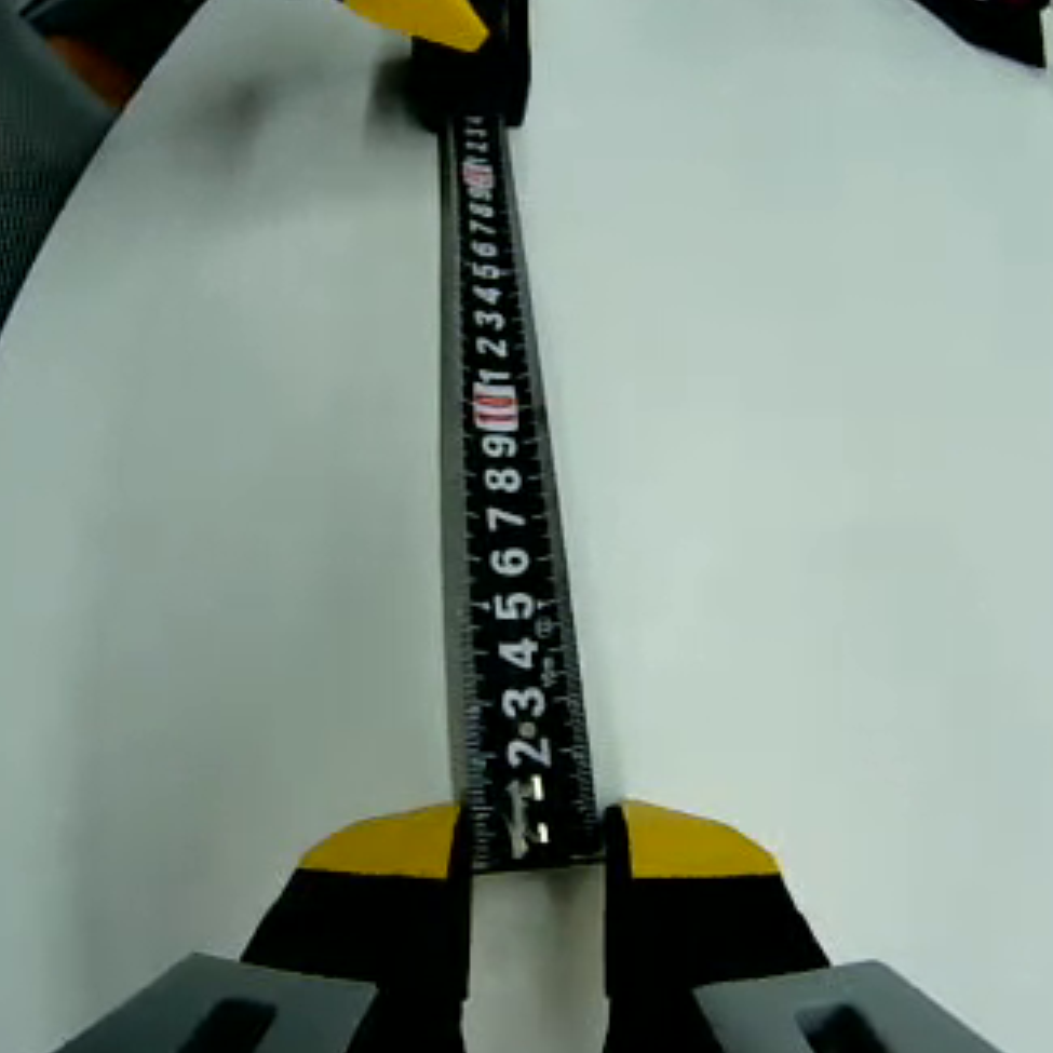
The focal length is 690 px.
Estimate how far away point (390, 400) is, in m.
0.180
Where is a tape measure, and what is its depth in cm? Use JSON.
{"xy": [526, 782], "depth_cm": 11.1}
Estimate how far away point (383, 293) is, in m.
0.200
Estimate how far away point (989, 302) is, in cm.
20.4
